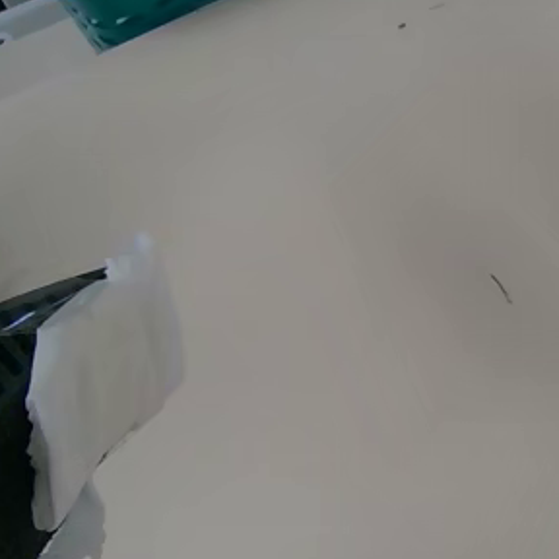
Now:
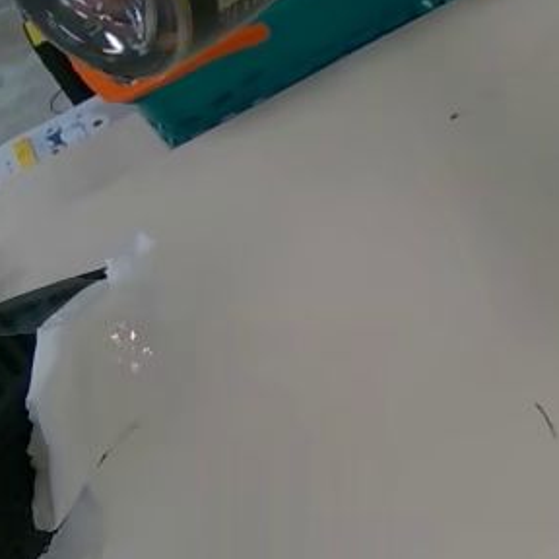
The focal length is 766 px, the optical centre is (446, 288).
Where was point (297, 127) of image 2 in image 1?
[245, 30]
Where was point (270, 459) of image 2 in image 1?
[236, 328]
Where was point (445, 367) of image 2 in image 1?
[404, 246]
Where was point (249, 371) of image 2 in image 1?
[209, 251]
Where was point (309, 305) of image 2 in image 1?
[267, 192]
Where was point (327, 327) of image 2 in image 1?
[286, 211]
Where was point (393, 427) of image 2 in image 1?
[356, 299]
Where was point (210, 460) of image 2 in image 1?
[175, 332]
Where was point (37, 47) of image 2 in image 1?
out of view
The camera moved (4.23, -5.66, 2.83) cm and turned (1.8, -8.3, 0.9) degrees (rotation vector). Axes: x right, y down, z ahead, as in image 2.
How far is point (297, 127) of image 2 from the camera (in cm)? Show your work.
Match in image 1: (245, 30)
Lens distortion: small
Corrected for the turn = (245, 30) rotated by (-1.8, 8.3, -0.9) degrees = (358, 65)
Parallax in y = 65 − 127 = -62 px
Pixels from centre = 65 − 288 = -223 px
Depth = (focal length × move down − pixels from centre × move ahead) / parallax = (766 × (-5.66) − (-223) × 2.83) / (-62) = (-4335.56 − (-631.09)) / (-62) = -3704.47 / (-62) = 59.7 cm
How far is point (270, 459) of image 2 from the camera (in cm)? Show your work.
Match in image 1: (236, 328)
Lens distortion: small
Corrected for the turn = (236, 328) rotated by (-1.8, 8.3, -0.9) degrees = (352, 353)
Parallax in y = 353 − 459 = -106 px
Pixels from centre = 353 − 288 = 65 px
Depth = (focal length × move down − pixels from centre × move ahead) / parallax = (766 × (-5.66) − 65 × 2.83) / (-106) = (-4335.56 − 183.95) / (-106) = -4519.51 / (-106) = 42.6 cm
